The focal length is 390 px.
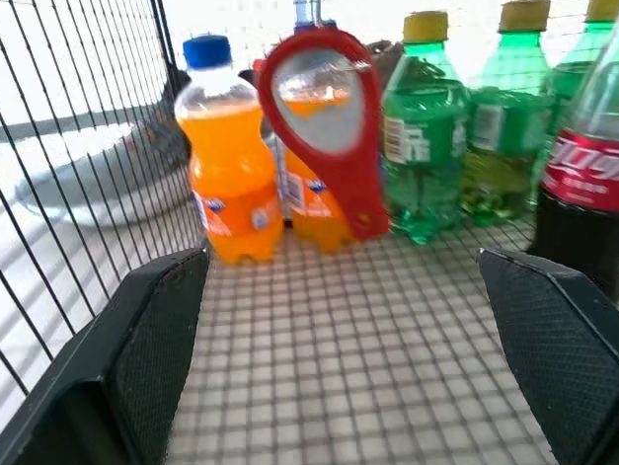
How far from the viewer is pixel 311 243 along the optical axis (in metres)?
0.342

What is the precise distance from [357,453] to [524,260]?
0.138m

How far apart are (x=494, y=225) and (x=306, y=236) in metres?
0.164

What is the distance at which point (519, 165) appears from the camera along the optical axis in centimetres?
30.9

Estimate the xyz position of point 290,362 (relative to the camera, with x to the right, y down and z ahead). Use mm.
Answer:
(-11, 77, 230)

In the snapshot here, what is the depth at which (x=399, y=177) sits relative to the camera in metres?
0.312

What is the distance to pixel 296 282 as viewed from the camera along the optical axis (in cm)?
29.5

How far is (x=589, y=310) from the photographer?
6.5 cm

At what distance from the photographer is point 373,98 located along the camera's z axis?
26.3cm

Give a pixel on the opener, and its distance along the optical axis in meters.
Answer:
[329, 123], 0.267 meters

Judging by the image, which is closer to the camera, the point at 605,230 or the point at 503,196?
the point at 605,230

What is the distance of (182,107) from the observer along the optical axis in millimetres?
255

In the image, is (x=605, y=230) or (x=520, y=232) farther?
(x=520, y=232)

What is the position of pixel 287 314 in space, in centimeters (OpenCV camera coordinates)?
(-1.5, 5.6, 26.6)

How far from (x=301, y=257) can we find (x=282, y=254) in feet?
0.055

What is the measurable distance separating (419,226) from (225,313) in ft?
0.570

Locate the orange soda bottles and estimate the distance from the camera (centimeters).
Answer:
[228,173], 27.9 centimeters

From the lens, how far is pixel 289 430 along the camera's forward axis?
0.630 ft
